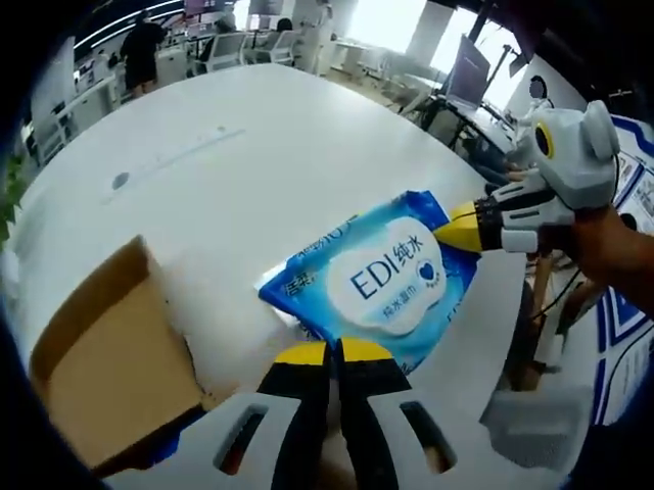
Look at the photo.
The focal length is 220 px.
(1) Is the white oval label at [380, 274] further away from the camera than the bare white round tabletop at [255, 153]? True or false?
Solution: false
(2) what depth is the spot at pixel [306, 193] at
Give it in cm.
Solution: 27.2 centimetres
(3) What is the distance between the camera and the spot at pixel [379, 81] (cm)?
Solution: 323.6 centimetres
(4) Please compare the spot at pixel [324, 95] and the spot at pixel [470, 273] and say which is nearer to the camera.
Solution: the spot at pixel [470, 273]
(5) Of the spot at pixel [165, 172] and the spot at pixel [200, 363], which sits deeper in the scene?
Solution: the spot at pixel [165, 172]
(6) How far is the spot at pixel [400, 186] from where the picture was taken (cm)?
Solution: 32.9 centimetres
